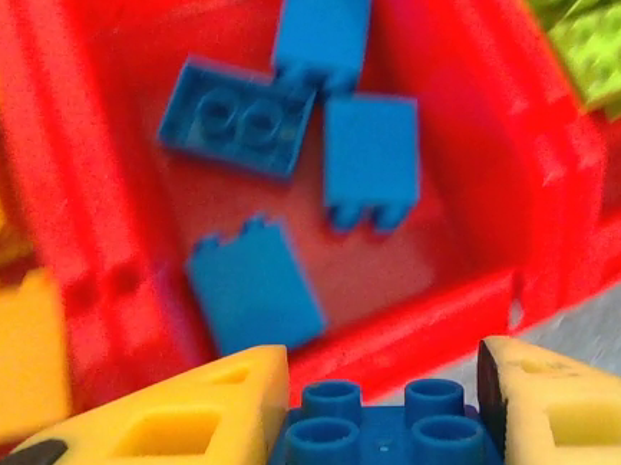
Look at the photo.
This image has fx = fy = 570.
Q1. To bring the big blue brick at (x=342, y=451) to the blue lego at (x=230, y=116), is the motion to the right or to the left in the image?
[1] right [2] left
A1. [2]

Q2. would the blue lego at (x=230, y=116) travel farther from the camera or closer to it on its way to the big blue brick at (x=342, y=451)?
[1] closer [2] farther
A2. [1]

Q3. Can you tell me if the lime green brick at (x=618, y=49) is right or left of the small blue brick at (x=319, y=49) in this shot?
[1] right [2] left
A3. [1]

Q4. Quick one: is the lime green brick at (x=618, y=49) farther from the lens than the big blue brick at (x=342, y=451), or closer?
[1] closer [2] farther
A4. [2]

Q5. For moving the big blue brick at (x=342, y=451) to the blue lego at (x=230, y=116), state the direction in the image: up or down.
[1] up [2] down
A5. [1]

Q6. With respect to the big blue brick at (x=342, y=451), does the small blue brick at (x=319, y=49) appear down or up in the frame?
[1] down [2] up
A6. [2]

